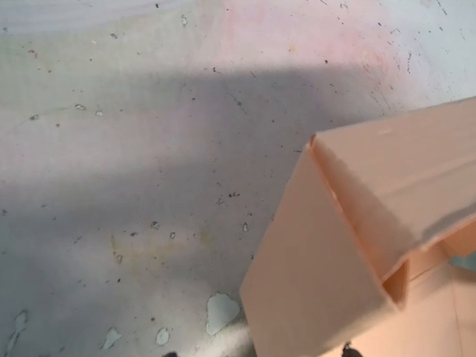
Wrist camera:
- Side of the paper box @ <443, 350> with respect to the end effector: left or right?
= right
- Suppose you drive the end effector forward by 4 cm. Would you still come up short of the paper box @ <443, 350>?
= yes
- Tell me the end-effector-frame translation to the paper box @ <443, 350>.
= right 13.3 cm / down 10.9 cm / forward 8.0 cm
